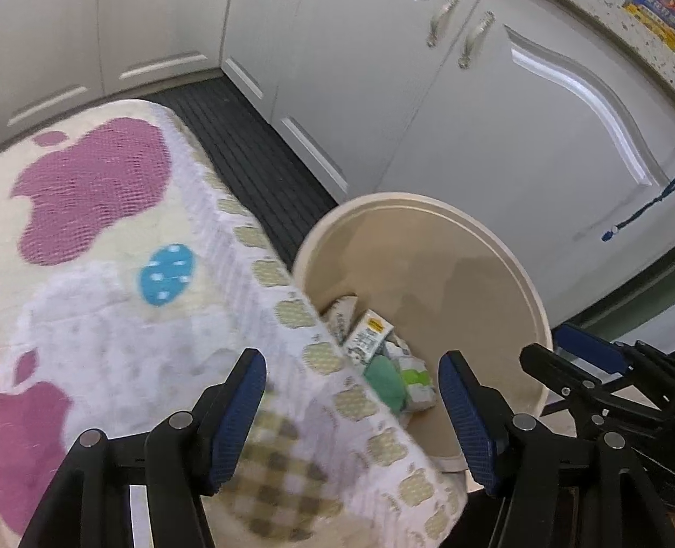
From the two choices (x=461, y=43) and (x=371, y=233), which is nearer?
(x=371, y=233)

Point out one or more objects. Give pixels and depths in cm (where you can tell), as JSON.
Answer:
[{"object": "bin", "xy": [518, 270], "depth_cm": 32.5}, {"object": "yellow oil bottle", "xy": [666, 6]}]

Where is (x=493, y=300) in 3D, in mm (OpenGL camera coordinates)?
(182, -30, -356)

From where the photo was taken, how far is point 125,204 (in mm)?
165

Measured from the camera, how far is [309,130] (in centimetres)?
80.0

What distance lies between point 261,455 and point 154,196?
15.3 cm

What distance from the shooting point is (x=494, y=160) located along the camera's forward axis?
45.4cm

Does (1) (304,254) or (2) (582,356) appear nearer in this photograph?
(2) (582,356)

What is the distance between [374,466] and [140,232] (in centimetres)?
16.8

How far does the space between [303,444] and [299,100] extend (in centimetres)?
84.1

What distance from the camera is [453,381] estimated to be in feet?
0.326

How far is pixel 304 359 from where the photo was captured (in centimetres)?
15.0

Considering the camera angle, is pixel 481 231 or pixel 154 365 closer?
pixel 154 365

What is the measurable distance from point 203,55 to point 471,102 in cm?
105.6

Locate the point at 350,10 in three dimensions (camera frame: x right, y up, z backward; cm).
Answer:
(1.9, 53.4, -51.6)

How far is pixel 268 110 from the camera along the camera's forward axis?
35.62 inches

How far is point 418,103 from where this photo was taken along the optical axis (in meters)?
0.515

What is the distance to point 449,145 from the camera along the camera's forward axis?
1.666 ft
